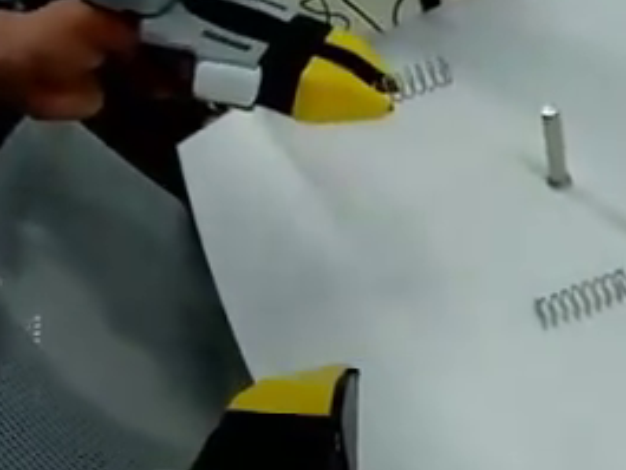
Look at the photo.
Which sits further from the lens, the point at (509,428) or the point at (539,157)? Answer in JSON. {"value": "point at (539,157)"}
How far is the point at (142,346) from where the picture was taken? Report lengths in millimetres. Answer in JSON. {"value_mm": 323}
Okay, the point at (157,294) versus the point at (615,350): which one's closer to the camera? Answer in JSON. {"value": "point at (615,350)"}
depth of the point at (204,12)
Report lengths in millimetres. Answer in JSON. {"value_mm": 252}
